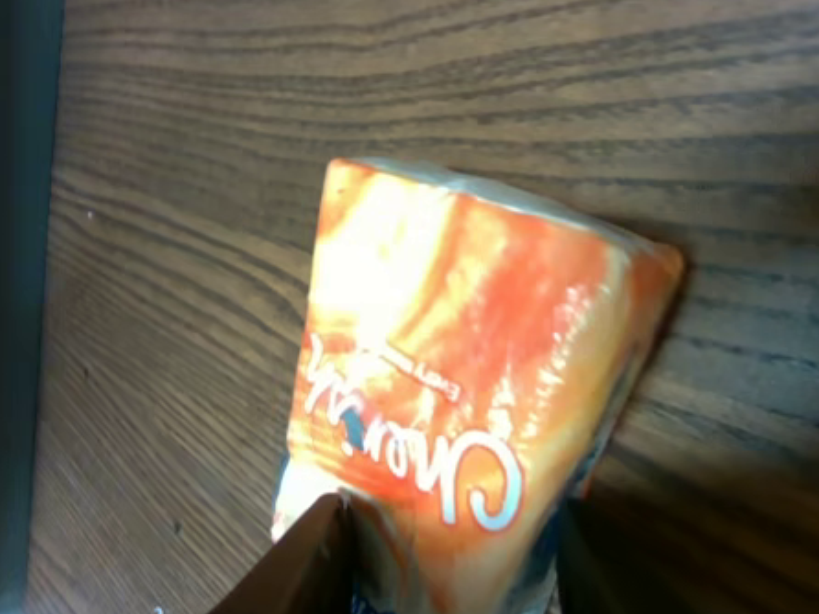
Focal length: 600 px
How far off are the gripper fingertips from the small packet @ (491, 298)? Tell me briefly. Right now, the small packet @ (491, 298) is 40 mm from the gripper tips.
